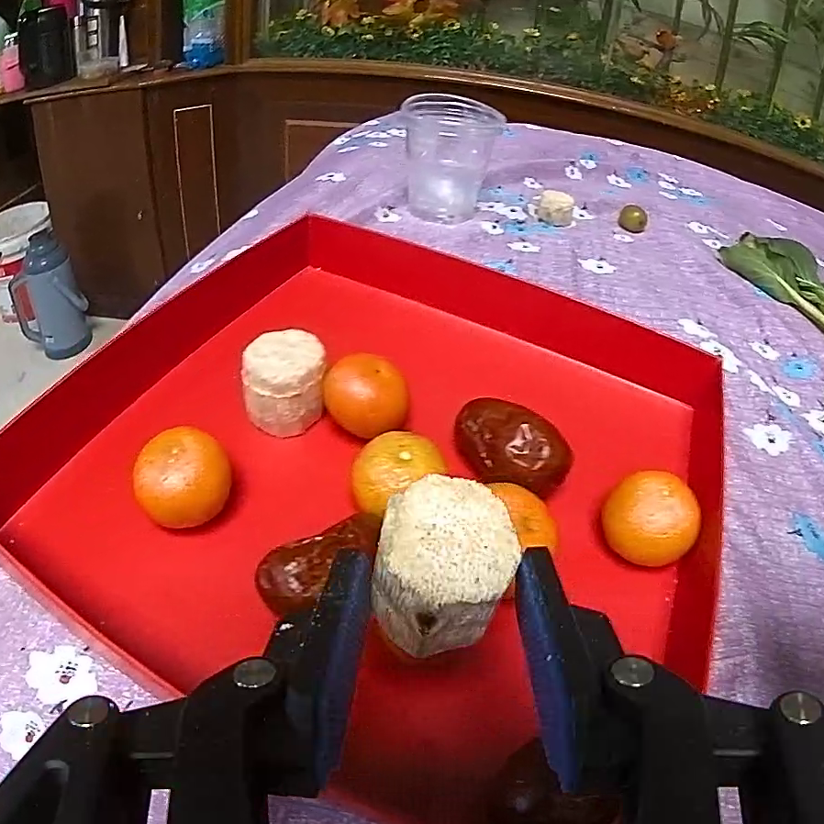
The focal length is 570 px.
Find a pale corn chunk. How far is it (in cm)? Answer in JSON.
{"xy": [285, 383], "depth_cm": 19.7}
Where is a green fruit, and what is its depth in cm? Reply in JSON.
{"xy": [631, 220], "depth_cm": 44.0}
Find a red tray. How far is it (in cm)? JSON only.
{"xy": [353, 240], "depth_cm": 29.2}
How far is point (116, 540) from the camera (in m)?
0.17
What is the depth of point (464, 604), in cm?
10.6
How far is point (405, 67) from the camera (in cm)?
112.8
